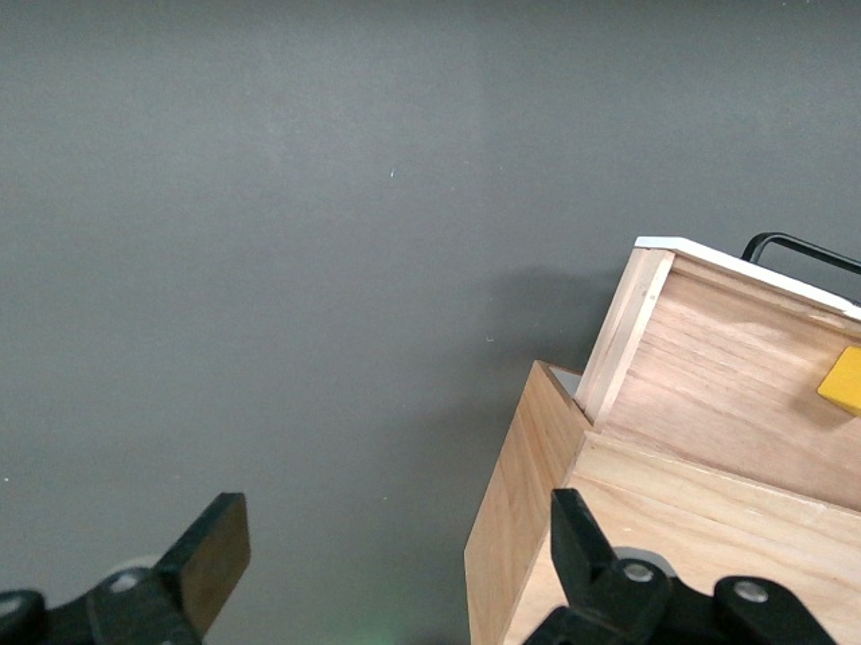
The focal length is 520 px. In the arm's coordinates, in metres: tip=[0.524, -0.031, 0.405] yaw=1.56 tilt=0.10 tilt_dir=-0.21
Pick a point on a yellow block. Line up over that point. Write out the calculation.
Yellow block: at (841, 386)
Going straight down, the gripper lands at: (432, 315)
Offset right in the image ≈ 0.340 m
Offset up in the image ≈ -0.039 m
Image right, in the arm's axes = (cos(yaw), sin(yaw)) = (cos(1.56), sin(1.56)) = (0.011, 1.000)
Image up, in the arm's axes = (-sin(yaw), cos(yaw)) = (-1.000, 0.011)
Move = offset right * image right + offset up * image up = 0.340 * (0.011, 1.000) + (-0.039) * (-1.000, 0.011) = (0.043, 0.340) m
New position = tip + move = (0.524, -0.031) + (0.043, 0.340) = (0.567, 0.309) m
Length of the move = sqrt(0.043^2 + 0.340^2) = 0.343 m
Lined up before moving (within 0.02 m)? 0.343 >= 0.02, so no
